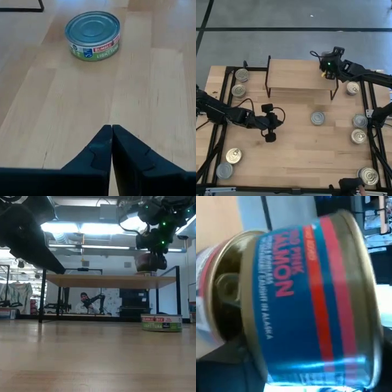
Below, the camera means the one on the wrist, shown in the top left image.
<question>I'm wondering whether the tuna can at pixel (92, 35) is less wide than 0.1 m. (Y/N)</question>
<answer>Y.</answer>
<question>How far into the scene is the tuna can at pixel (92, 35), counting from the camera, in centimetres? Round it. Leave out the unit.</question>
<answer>27</answer>
